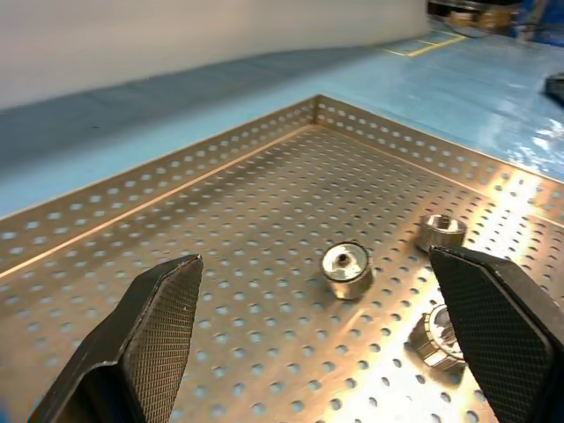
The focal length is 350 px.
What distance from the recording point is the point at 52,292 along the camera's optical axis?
233 mm

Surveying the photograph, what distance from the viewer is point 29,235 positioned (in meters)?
0.25

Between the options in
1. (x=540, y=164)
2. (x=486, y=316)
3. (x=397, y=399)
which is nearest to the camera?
(x=486, y=316)

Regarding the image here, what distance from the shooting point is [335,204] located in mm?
335

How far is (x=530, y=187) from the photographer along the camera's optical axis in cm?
33.0

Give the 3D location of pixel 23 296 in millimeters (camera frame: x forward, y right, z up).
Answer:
(228, -173, -53)

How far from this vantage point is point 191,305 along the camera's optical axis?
0.10 m

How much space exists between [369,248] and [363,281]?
5.4 centimetres

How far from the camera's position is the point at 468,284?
8.5 centimetres

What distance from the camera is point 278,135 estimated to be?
0.43 m

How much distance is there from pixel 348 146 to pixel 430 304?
236mm

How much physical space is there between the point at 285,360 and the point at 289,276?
66 mm

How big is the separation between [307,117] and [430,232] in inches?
9.63

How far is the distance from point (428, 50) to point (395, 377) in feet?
2.88

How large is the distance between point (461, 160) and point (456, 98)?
29.6 cm

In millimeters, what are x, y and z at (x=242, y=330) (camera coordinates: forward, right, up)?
(223, -26, -73)

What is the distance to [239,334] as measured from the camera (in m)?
0.22

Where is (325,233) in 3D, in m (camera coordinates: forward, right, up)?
(0.299, 0.036, -0.015)

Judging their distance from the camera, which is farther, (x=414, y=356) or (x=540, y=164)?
(x=540, y=164)

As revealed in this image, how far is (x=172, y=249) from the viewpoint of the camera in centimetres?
27.3

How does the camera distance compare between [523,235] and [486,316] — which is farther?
[523,235]

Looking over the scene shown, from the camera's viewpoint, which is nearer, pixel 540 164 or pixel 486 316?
pixel 486 316

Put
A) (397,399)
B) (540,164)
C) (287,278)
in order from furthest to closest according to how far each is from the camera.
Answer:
1. (540,164)
2. (287,278)
3. (397,399)
